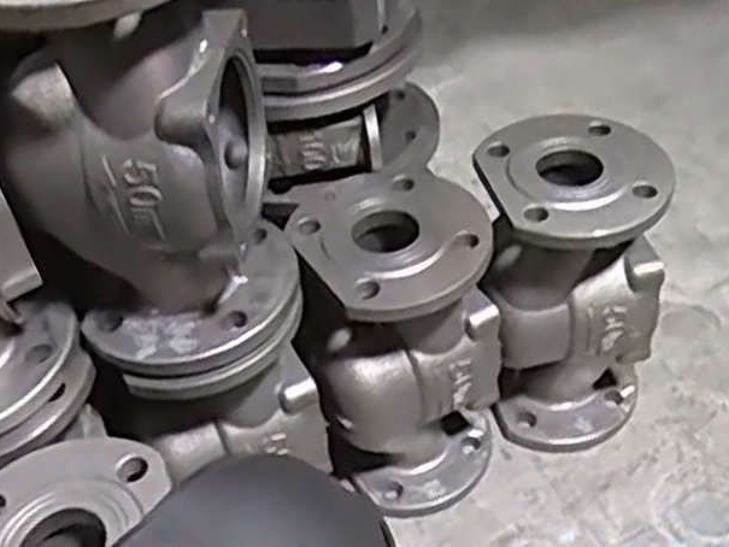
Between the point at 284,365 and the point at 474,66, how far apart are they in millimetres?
750

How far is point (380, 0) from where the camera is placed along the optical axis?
0.674 meters

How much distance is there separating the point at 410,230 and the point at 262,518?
1.293 feet

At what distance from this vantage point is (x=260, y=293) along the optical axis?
639mm

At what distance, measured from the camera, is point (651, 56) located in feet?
4.274

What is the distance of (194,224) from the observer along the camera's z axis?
55.0cm

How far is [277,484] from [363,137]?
1.405 feet

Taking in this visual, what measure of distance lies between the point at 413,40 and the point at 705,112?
623 millimetres

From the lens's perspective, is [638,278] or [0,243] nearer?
[0,243]

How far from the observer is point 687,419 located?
2.895 feet

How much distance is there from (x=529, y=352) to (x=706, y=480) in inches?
8.08

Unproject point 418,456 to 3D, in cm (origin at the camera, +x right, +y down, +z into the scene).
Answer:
(4.9, 16.5, 84.0)

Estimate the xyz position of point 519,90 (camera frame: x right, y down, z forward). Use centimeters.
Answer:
(21.3, -25.1, 128.0)

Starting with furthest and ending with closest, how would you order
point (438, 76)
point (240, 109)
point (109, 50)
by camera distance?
1. point (438, 76)
2. point (240, 109)
3. point (109, 50)

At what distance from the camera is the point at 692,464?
2.783 feet

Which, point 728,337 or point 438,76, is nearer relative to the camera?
point 728,337

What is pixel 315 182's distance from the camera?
2.497 feet

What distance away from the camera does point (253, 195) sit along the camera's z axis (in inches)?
23.57

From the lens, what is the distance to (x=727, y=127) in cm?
118.6

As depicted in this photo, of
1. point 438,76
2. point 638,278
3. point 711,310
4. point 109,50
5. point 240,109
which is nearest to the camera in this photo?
point 109,50

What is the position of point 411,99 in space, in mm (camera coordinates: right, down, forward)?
(45, -167, 889)

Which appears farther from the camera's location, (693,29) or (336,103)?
(693,29)

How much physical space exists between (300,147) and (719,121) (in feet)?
2.248
